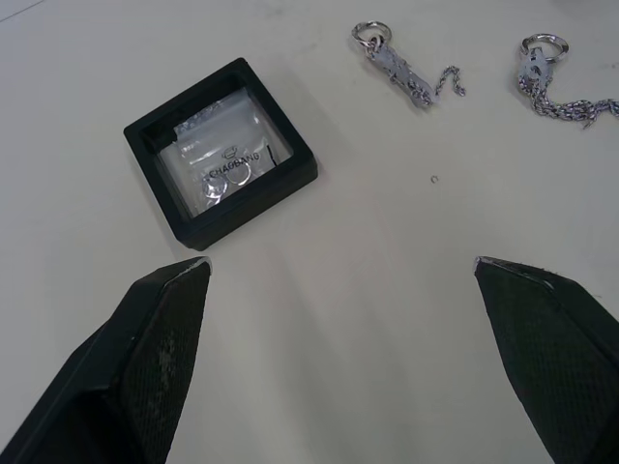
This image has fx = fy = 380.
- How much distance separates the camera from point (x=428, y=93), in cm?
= 17.9
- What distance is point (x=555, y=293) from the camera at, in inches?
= 2.8
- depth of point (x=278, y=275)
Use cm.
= 16.5
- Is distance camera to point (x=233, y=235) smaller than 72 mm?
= No.
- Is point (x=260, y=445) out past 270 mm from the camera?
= No.
